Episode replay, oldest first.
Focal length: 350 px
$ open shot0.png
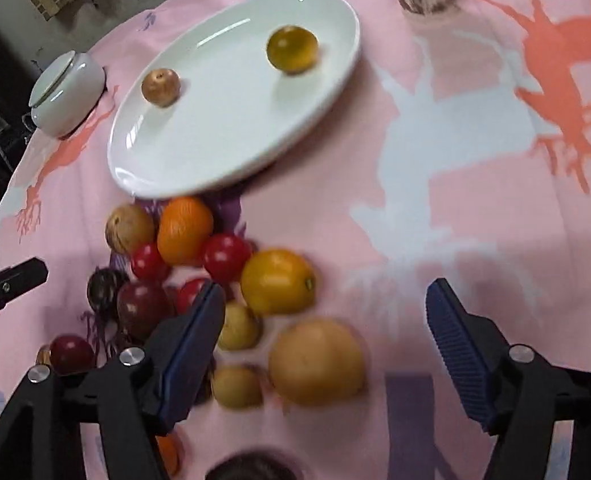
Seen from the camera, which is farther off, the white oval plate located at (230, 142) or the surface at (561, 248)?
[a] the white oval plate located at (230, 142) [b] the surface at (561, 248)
[a] the white oval plate located at (230, 142)
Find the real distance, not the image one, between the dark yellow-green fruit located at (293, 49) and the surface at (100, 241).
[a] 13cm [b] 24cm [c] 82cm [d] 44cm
[b] 24cm
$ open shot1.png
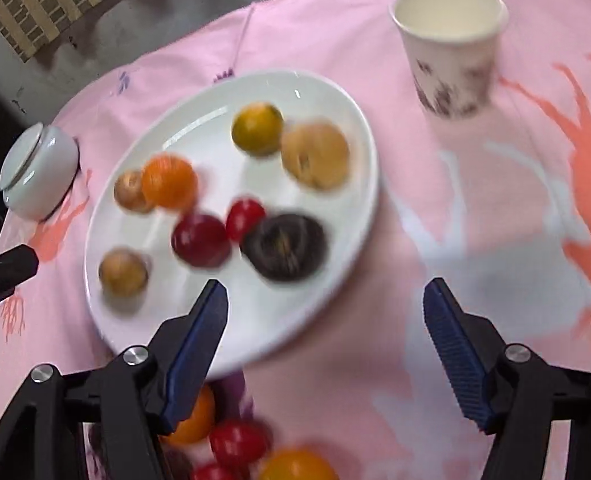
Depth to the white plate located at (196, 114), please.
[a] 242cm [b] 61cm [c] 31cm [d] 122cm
[c] 31cm
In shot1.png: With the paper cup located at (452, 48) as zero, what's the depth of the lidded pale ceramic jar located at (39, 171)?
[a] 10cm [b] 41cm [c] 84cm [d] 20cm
[d] 20cm
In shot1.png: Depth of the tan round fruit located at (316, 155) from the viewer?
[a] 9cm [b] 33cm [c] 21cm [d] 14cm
[c] 21cm
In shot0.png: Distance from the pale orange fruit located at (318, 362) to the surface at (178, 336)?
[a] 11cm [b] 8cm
[b] 8cm
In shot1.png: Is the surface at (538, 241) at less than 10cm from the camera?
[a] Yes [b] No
[b] No
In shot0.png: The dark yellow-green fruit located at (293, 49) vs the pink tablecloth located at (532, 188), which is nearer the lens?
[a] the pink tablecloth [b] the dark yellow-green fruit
[a] the pink tablecloth
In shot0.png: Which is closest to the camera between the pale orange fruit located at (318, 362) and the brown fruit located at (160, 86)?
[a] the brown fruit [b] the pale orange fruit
[b] the pale orange fruit
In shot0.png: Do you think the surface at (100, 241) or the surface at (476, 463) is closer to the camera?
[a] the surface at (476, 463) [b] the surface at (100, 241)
[a] the surface at (476, 463)
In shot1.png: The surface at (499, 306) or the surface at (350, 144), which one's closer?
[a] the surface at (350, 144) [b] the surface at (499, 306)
[b] the surface at (499, 306)
